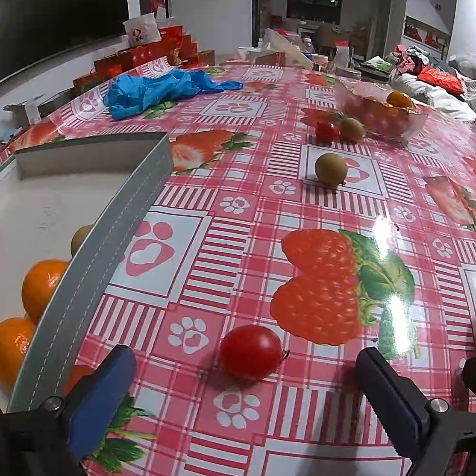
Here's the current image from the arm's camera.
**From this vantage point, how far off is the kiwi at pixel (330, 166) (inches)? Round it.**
7 in

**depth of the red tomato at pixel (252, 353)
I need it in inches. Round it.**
4 in

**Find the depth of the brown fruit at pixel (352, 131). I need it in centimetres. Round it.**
23 cm

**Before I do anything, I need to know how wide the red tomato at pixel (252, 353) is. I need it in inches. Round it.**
1 in

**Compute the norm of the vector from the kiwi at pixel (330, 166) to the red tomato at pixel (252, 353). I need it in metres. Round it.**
0.14 m

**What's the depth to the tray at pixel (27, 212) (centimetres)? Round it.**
17 cm

